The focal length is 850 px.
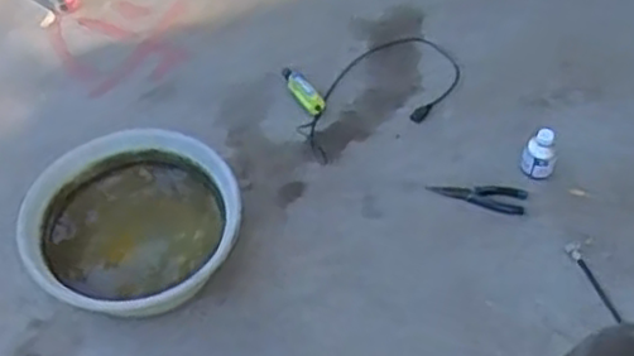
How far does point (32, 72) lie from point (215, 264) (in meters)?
0.75

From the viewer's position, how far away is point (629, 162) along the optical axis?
163.5 centimetres

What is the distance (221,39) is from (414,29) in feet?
1.40

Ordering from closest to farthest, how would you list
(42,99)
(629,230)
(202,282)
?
(202,282) < (629,230) < (42,99)

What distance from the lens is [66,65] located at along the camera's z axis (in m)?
1.83

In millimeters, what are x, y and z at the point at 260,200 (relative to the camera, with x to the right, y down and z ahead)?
(-106, 42, 1606)

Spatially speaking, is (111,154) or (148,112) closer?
(111,154)

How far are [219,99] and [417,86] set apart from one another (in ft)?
1.35

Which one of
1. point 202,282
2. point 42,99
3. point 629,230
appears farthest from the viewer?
point 42,99

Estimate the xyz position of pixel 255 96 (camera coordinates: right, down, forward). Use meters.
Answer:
(-0.124, -0.166, 1.727)

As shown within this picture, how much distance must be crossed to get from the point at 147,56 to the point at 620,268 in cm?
105.9

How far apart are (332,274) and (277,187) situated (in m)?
0.21

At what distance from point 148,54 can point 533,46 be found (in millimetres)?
829

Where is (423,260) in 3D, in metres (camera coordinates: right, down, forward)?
(0.195, 0.151, 1.545)

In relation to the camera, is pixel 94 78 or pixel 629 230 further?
pixel 94 78

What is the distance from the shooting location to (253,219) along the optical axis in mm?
1583

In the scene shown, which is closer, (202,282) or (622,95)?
(202,282)

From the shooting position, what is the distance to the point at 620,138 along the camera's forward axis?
1660mm

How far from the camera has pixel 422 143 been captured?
5.516ft

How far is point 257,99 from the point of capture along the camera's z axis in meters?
1.73

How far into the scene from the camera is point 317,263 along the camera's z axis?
1533 mm

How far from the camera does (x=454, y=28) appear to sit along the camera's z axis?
6.105ft

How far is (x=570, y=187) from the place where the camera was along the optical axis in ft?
5.34
